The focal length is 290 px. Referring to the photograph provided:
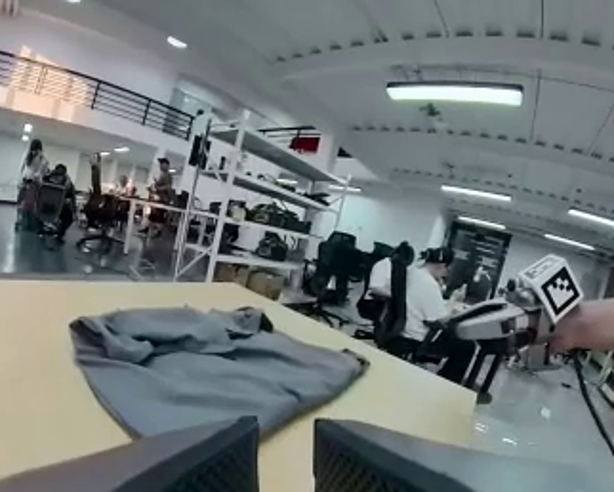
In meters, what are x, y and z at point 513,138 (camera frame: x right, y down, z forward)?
(2.640, -1.417, 3.237)

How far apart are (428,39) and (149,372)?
2882 mm

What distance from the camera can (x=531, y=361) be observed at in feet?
1.196

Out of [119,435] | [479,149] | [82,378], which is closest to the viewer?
[119,435]

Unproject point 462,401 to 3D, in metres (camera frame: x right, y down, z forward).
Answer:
(0.383, 0.364, 0.595)

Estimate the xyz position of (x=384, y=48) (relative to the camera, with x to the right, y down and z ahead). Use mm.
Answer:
(705, -1768, 2329)

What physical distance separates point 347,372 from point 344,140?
451.3cm

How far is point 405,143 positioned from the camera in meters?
4.468

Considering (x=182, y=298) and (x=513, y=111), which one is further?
(x=513, y=111)

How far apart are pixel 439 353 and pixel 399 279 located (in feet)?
2.203

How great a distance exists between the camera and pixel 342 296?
11.099 ft

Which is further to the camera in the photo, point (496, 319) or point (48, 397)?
point (496, 319)

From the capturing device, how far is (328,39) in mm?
2483

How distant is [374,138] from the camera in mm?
4615

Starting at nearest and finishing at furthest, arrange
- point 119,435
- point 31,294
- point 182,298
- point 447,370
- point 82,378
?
1. point 119,435
2. point 82,378
3. point 31,294
4. point 182,298
5. point 447,370

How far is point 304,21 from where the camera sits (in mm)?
2288

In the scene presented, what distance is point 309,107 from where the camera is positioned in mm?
3826

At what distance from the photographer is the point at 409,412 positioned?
0.491 metres

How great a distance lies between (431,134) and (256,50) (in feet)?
8.541

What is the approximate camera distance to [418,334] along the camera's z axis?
81.37 inches

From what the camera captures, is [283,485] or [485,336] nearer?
[283,485]

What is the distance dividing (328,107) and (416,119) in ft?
4.023

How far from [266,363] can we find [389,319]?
72.68 inches
